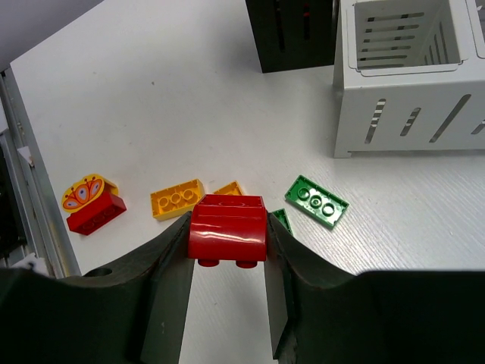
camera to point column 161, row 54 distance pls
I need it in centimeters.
The camera is 47.6 cm from point column 161, row 54.

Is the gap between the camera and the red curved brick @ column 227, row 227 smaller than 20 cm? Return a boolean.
true

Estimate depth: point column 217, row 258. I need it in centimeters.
12.0 cm or so.

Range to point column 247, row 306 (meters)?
Depth: 0.319 m.

